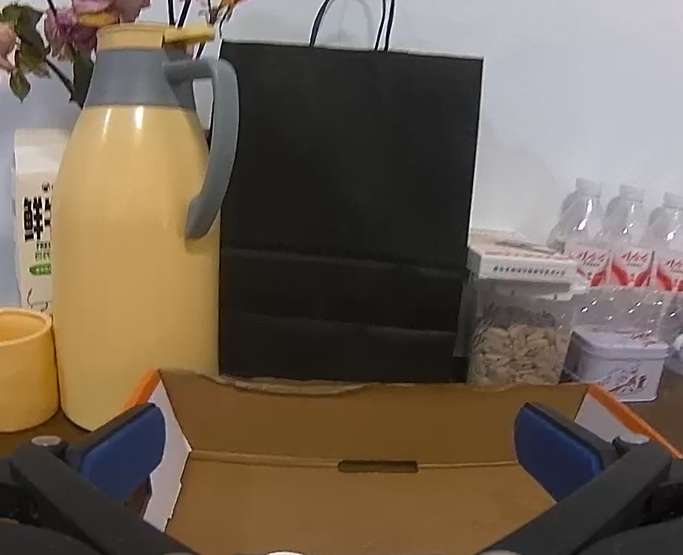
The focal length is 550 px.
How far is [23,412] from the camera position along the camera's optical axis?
381 mm

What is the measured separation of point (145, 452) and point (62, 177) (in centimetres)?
31.7

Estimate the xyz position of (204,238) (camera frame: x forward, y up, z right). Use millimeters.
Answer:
(401, 29, -102)

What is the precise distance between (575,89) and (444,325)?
0.331 m

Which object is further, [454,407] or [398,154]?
[398,154]

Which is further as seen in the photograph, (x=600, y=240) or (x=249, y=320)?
(x=600, y=240)

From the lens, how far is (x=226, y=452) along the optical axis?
0.385m

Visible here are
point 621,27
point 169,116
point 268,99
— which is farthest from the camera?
point 621,27

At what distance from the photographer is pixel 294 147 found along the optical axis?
50.9 cm

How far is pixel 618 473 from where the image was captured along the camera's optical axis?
8.2cm

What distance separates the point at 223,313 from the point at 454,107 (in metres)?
0.297

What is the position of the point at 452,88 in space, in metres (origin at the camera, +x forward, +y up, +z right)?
(0.483, 0.174, 0.102)

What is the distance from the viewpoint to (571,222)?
0.614 meters

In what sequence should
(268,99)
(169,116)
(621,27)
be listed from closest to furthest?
(169,116) < (268,99) < (621,27)

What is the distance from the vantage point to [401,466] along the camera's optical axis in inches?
15.59

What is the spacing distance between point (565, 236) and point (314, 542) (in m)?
0.461

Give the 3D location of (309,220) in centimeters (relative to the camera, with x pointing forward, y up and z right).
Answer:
(52.1, 5.4, -3.0)

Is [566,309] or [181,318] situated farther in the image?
[566,309]

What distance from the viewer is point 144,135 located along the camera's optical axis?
1.208ft

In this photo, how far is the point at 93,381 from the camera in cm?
38.8

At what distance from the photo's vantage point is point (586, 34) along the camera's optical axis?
22.62 inches

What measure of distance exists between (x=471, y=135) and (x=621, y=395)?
12.57 inches

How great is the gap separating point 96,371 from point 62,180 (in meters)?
0.146
